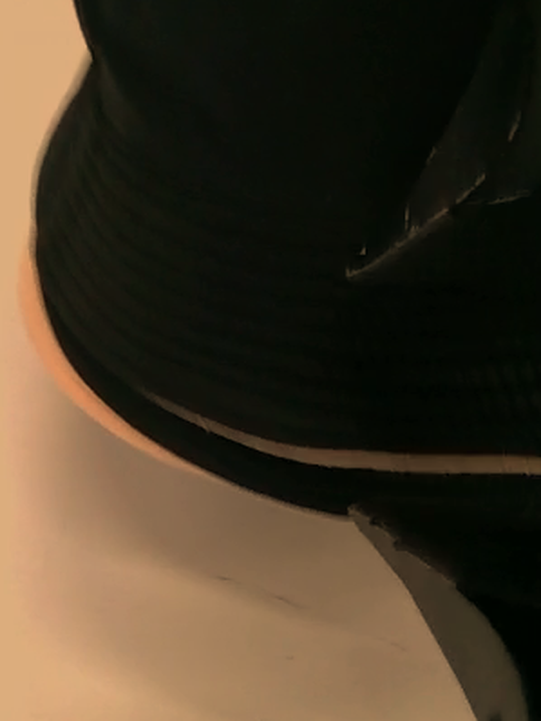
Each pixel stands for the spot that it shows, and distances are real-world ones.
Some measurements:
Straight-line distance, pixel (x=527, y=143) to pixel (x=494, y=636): 50 millimetres.
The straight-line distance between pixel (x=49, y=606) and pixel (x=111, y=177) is 202 millimetres.
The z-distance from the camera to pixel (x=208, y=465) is 184 millimetres.
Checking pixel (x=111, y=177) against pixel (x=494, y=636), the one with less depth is pixel (x=494, y=636).
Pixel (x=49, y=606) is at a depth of 299 millimetres.
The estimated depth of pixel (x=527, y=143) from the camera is 62 millimetres.
